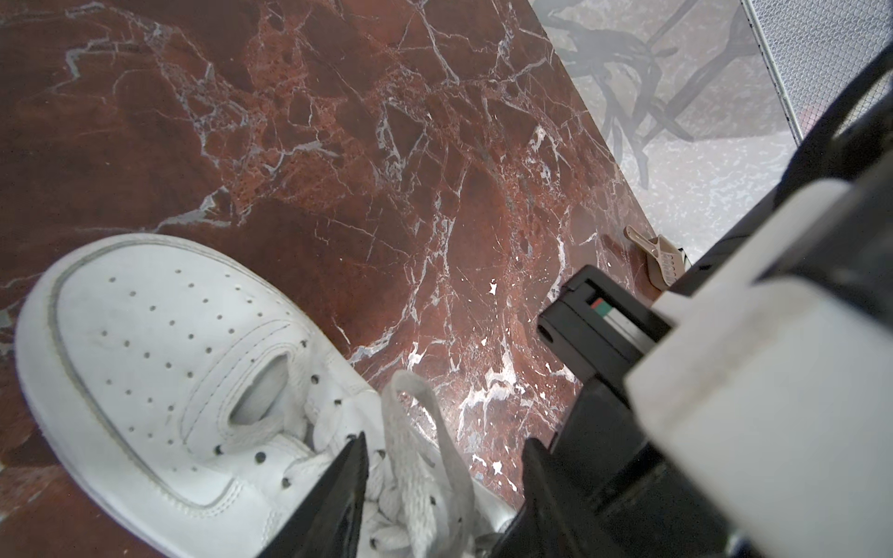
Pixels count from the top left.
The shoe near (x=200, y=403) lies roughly 3.5 in from the fingertips.
